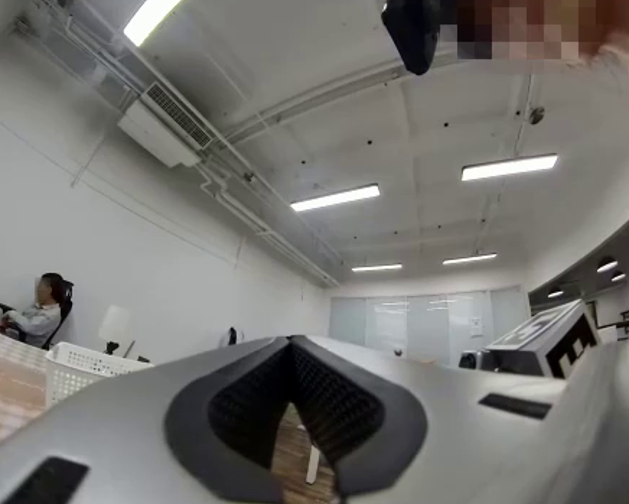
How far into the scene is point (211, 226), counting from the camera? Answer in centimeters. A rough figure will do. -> Along the camera's viewing axis, point (211, 226) is 300 cm out.
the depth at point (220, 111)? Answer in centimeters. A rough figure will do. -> Point (220, 111) is at a depth of 206 cm.
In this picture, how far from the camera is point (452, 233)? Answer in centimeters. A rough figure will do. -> The camera is separated from point (452, 233) by 485 cm.
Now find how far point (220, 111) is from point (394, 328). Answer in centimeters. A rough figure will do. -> Taking depth into account, point (394, 328) and point (220, 111) are 588 cm apart.
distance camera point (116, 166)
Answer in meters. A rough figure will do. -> Point (116, 166) lies at roughly 1.68 m from the camera.
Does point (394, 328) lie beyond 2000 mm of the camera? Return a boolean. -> True
